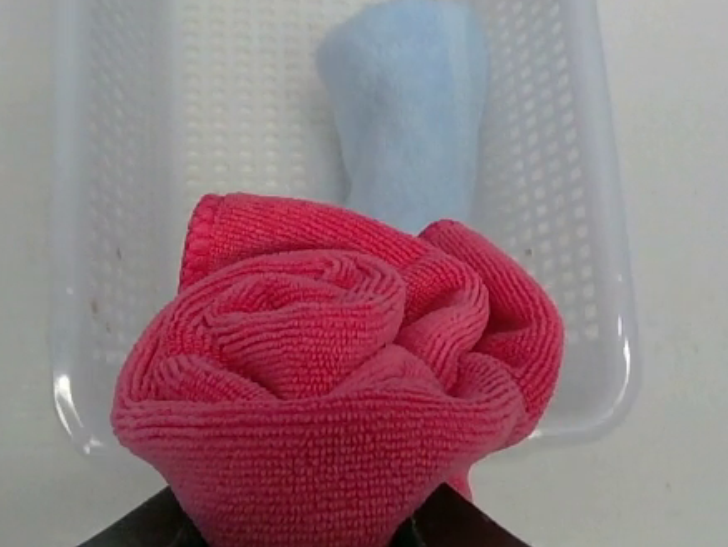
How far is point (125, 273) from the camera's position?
12.63 inches

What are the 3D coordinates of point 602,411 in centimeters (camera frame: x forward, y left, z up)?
(29.7, -11.0, -6.4)

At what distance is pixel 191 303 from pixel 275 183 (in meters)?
0.297

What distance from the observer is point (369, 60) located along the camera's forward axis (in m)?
0.336

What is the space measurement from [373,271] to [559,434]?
0.667 feet

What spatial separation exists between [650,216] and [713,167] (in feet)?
0.222

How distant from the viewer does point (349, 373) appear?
10.7 centimetres

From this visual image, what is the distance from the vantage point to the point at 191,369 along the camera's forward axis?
0.098 metres

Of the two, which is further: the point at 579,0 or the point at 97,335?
the point at 579,0

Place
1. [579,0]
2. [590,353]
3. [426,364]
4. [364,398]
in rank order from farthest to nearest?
[579,0]
[590,353]
[426,364]
[364,398]

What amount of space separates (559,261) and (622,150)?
0.154 metres

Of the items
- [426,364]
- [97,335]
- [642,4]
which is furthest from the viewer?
[642,4]

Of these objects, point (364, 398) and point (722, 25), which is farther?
point (722, 25)

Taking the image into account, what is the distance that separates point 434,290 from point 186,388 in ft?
0.184

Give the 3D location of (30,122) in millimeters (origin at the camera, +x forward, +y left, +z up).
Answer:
(382, 195, 88)

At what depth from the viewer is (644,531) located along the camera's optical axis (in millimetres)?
395

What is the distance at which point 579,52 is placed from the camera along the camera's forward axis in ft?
1.122

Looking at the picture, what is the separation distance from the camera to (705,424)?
420 mm

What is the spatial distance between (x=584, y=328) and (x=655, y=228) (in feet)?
0.525

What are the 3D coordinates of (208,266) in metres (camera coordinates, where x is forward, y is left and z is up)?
(0.127, 0.031, 0.001)

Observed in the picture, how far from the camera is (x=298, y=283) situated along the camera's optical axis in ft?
0.374

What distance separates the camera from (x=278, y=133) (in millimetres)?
407

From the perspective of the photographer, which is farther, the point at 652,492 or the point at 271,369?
the point at 652,492
